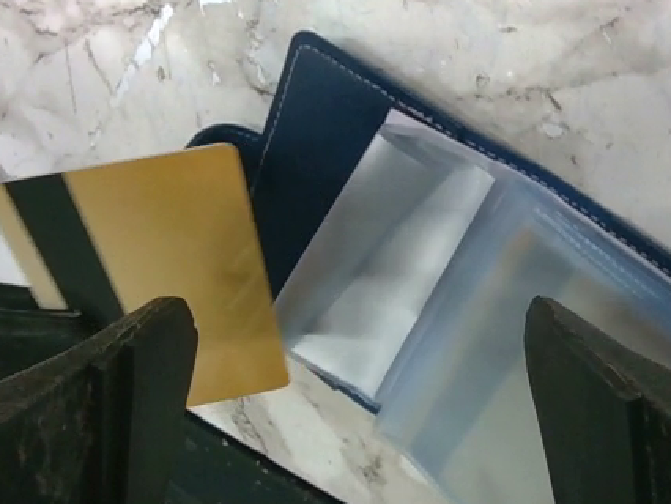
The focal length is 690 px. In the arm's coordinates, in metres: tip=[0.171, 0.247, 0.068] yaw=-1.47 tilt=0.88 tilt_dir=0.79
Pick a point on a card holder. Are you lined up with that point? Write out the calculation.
Card holder: at (336, 96)
Where the gripper would land, going straight down: (468, 261)
Gap right in the image: about -0.039 m
Gap up in the image: about 0.043 m
Image right, in the arm's axes = (cos(yaw), sin(yaw)) = (cos(-1.47), sin(-1.47)) = (0.101, -0.995)
Image up, in the arm's axes = (-sin(yaw), cos(yaw)) = (0.995, 0.101)
Move = gap right * image right + gap up * image up = -0.039 * (0.101, -0.995) + 0.043 * (0.995, 0.101) = (0.039, 0.043) m
Target = tip + move = (0.171, 0.247) + (0.039, 0.043) = (0.210, 0.290) m
Distance to move = sqrt(0.039^2 + 0.043^2) = 0.058 m
Lined up (within 0.02 m)? 0.058 >= 0.02, so no
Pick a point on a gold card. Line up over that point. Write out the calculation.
Gold card: at (133, 230)
Where the gripper would land, going straight down: (468, 261)
Gap right in the image: about -0.047 m
Gap up in the image: about 0.016 m
Image right, in the arm's axes = (cos(yaw), sin(yaw)) = (cos(-1.47), sin(-1.47)) = (0.101, -0.995)
Image up, in the arm's axes = (-sin(yaw), cos(yaw)) = (0.995, 0.101)
Move = gap right * image right + gap up * image up = -0.047 * (0.101, -0.995) + 0.016 * (0.995, 0.101) = (0.011, 0.048) m
Target = tip + move = (0.171, 0.247) + (0.011, 0.048) = (0.182, 0.295) m
Distance to move = sqrt(0.011^2 + 0.048^2) = 0.049 m
Lined up before moving (within 0.02 m)? 0.049 >= 0.02, so no
